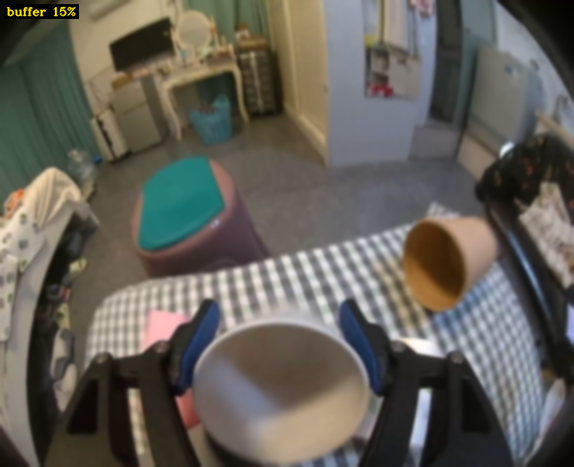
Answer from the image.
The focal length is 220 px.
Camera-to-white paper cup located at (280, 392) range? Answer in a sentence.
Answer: It's 0.089 metres away.
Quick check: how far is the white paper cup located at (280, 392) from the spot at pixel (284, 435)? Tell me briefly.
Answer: Just about 0.023 metres.
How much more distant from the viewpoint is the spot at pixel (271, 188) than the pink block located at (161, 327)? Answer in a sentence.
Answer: The spot at pixel (271, 188) sits 1.030 metres further back.
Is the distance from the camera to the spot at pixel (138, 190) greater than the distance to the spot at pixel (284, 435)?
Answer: Yes.
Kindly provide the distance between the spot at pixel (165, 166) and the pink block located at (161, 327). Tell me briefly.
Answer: About 1.793 metres.
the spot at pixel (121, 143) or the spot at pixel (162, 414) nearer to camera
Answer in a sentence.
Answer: It looks like the spot at pixel (162, 414) is nearer.
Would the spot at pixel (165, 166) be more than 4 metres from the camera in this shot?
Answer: No.
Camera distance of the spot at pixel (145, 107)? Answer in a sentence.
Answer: I'd say 1.575 metres.
